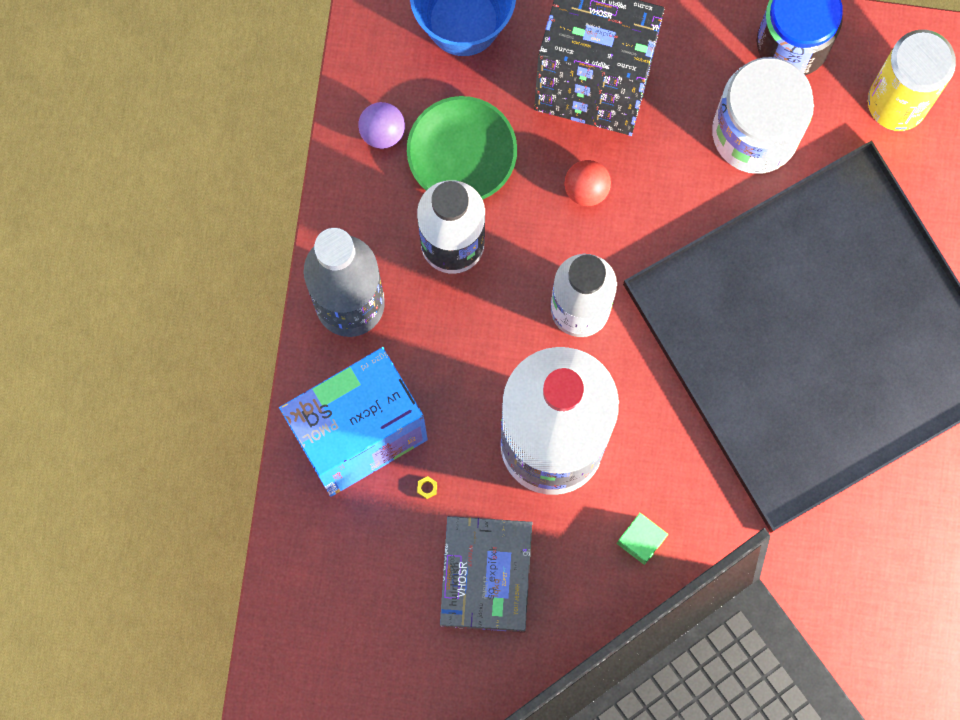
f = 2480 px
Tell me if the jar at x=800, y=31 is beyond 3 metres from the camera. Format: JSON
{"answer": false}

Less than 1.6 metres from the camera: is that where the bowl at x=462, y=145 is? Format: JSON
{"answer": false}

If I'm looking through this camera, how far away is the ball at x=381, y=125, in meters? Format: JSON
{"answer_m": 2.12}

the camera and the point at x=943, y=488 less than 3.7 metres apart? Format: JSON
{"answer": true}

What's the distance from my viewpoint to the point at x=832, y=687, in meters? Format: JSON
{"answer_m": 2.07}

